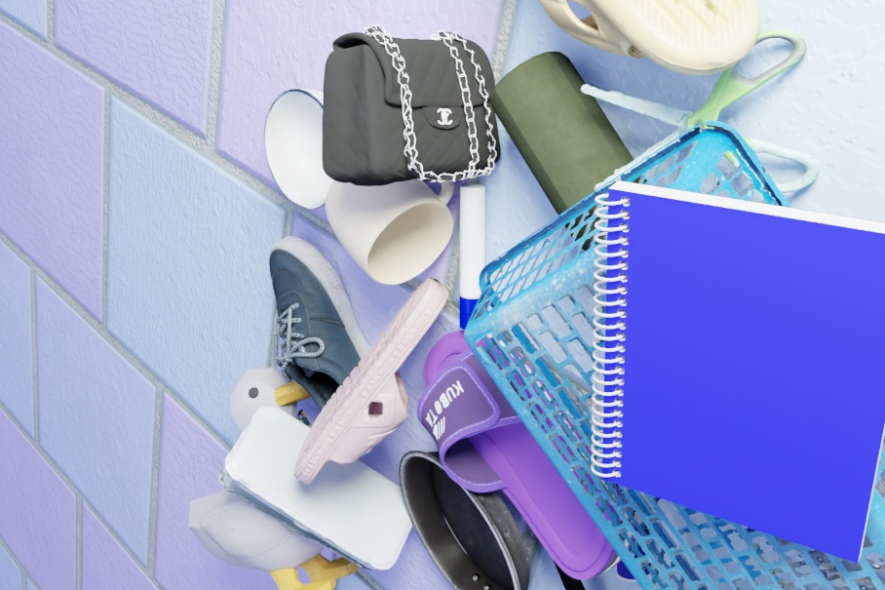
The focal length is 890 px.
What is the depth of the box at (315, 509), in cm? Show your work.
Edges: (236, 441), (405, 542)
Actual span parallel to the image plane ≈ 20.6 cm
Apparent span = √((405 - 236)² + (542 - 441)²) = 197 px
Depth = focal length · actual span / apparent span = 890 · 20.6 / 197 = 93.1 cm
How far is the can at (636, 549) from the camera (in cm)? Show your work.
Edges: (640, 520), (625, 579)
Actual span parallel to the image plane ≈ 5.2 cm
Apparent span = √((640 - 625)² + (579 - 520)²) = 61 px
Depth = focal length · actual span / apparent span = 890 · 5.2 / 61 = 75.9 cm
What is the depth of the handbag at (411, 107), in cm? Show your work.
Edges: (322, 115), (496, 116)
Actual span parallel to the image plane ≈ 14.2 cm
Apparent span = √((496 - 322)² + (116 - 115)²) = 174 px
Depth = focal length · actual span / apparent span = 890 · 14.2 / 174 = 72.6 cm
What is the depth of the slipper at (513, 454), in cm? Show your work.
Edges: (428, 352), (587, 580)
Actual span parallel to the image plane ≈ 24.1 cm
Apparent span = √((587 - 428)² + (580 - 352)²) = 278 px
Depth = focal length · actual span / apparent span = 890 · 24.1 / 278 = 77.2 cm
